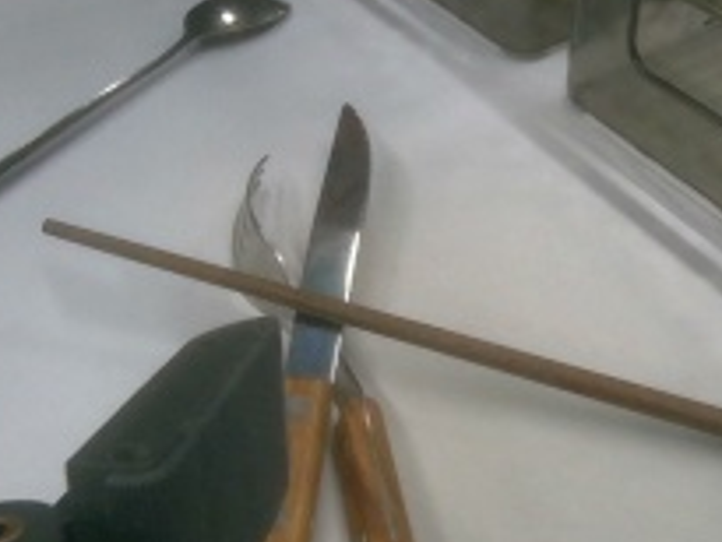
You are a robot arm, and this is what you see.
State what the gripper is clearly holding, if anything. nothing clearly held
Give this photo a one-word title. Cutlery
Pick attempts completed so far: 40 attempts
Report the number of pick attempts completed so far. 40 attempts
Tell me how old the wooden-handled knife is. The photo can't show how old the knife is.
Estimate depth: the knife at (329, 244). From the viewpoint of this photo, the knife at (329, 244) is 22.5 cm away.
